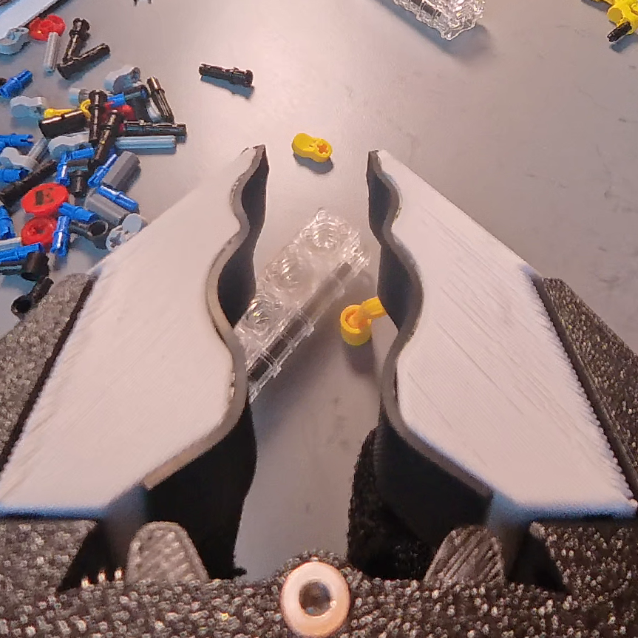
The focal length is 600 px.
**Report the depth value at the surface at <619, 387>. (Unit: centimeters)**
It's roughly 7.9 centimeters from the lens.

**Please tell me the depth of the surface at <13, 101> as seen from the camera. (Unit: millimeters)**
Depth: 234 millimeters.

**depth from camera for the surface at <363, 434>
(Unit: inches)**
The depth is 7.1 inches.

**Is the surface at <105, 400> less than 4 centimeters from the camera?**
no

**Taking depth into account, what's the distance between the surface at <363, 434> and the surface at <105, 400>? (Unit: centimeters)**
11.1 centimeters

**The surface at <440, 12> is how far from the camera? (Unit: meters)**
Roughly 0.239 meters.

